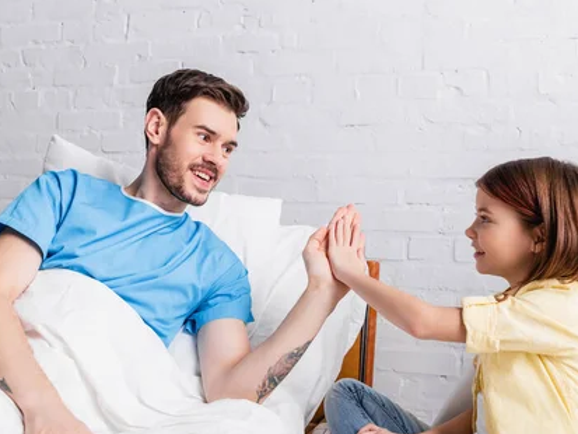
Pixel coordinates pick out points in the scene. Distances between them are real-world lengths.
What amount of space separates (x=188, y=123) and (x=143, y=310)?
0.41 m

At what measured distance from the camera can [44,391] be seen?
1.21 m

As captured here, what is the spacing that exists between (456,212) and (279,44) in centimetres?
71

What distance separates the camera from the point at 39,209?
4.96 ft

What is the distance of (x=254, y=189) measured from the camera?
2285mm

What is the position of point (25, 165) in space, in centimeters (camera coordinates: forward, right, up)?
(254, -87, 17)

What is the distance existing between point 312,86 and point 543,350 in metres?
1.22

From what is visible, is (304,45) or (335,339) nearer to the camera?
(335,339)

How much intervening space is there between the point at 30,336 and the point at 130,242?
12.4 inches

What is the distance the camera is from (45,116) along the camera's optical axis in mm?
2518

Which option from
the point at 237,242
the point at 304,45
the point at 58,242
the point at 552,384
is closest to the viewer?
the point at 552,384

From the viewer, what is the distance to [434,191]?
213cm

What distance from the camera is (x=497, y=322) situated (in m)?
1.21

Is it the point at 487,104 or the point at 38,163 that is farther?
the point at 38,163

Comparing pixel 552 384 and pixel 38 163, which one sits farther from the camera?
pixel 38 163

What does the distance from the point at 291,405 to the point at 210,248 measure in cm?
39

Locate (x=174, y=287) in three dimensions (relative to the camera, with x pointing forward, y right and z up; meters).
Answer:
(1.57, -0.23, -0.14)

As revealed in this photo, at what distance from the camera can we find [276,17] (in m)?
2.28

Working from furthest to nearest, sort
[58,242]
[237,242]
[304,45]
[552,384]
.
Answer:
[304,45] > [237,242] > [58,242] > [552,384]

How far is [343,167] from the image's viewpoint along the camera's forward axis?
7.23ft

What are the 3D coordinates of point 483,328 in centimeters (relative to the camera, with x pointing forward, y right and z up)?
(122, 31, -17)

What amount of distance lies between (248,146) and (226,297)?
0.77m

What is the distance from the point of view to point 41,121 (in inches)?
99.4
